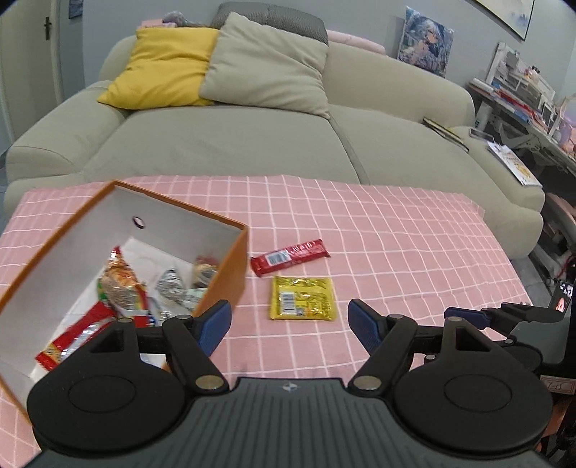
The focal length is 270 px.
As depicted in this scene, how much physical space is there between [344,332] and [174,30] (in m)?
1.120

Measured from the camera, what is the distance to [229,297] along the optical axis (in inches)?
11.30

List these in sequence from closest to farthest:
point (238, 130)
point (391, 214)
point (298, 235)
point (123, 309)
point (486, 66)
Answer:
point (123, 309)
point (298, 235)
point (391, 214)
point (238, 130)
point (486, 66)

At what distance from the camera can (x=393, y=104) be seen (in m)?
1.075

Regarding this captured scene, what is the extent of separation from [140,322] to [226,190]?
12.16 inches

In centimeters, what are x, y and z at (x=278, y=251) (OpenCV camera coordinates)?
(-1.6, 1.6, 39.5)

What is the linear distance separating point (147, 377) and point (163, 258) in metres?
0.342

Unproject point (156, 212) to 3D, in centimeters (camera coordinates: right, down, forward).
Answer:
(-17.3, -3.7, 31.8)

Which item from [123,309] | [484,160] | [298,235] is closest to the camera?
[123,309]

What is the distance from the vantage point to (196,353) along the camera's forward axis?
0.072 m

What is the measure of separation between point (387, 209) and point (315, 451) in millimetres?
557

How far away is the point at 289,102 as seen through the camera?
0.794 m

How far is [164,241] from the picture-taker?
1.164 feet

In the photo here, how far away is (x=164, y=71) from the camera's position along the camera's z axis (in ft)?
2.289

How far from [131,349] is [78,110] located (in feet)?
3.035

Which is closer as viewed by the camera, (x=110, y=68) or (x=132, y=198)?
(x=132, y=198)

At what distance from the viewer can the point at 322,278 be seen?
394 millimetres

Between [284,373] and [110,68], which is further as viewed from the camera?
[110,68]

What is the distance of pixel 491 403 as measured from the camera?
1.61 inches

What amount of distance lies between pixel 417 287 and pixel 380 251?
3.61 inches

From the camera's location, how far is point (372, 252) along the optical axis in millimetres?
447

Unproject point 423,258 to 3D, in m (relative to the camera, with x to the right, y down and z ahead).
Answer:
(0.251, 0.033, 0.460)

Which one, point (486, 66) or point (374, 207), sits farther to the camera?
point (486, 66)
